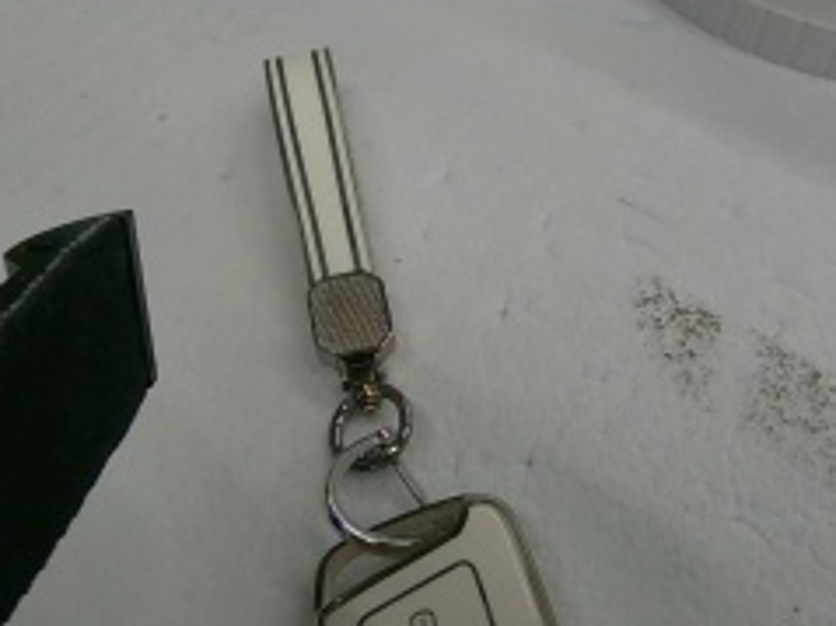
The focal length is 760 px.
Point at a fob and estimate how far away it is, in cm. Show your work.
Location: (459, 585)
Opposite edges: (323, 563), (529, 563)
Apparent size = 529 − 323 = 206 px
Real size ≈ 3.3 cm
Distance from the camera = focal length × real size / apparent size = 760 × 3.3 / 206 = 12.2 cm
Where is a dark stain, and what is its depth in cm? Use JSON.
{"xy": [809, 410], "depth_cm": 14.5}
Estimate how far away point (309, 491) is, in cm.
13.9
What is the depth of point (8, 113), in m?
0.212
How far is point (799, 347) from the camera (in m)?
0.154
